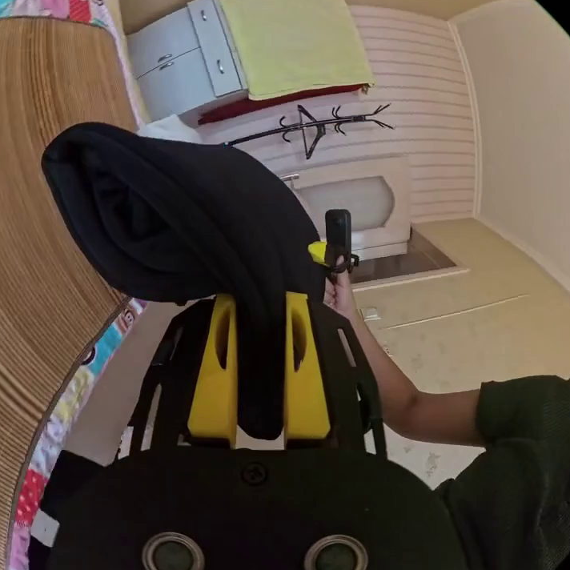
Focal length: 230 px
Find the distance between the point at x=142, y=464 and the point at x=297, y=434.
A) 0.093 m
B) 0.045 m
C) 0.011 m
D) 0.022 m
B)
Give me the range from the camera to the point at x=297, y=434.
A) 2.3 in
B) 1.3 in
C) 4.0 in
A)
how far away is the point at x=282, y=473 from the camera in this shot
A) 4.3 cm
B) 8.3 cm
A)
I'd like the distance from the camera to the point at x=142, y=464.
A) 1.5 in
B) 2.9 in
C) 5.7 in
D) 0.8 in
A)
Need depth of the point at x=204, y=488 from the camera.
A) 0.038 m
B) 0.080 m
A)
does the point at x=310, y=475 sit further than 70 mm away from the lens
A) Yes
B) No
B)
